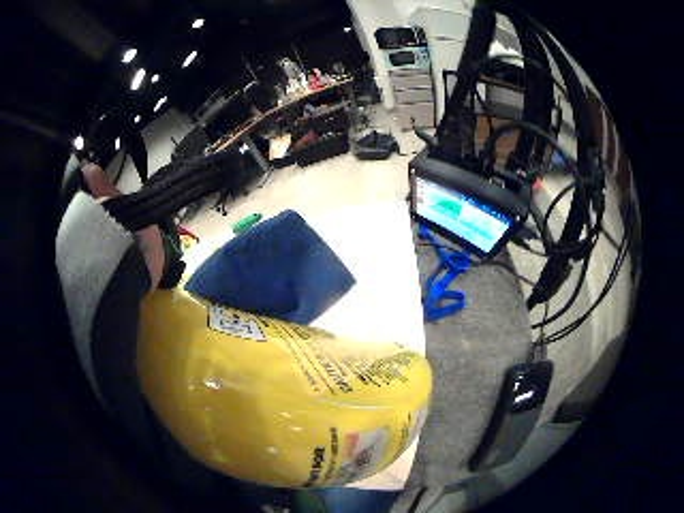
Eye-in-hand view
The spot at pixel [458, 272] lies at roughly 6.7 in from the camera.
The distance from the camera to the spot at pixel [447, 249] is 7.4 in.
Looking at the spot at pixel [268, 308] and the spot at pixel [417, 236], what sits nearer the lens is the spot at pixel [268, 308].
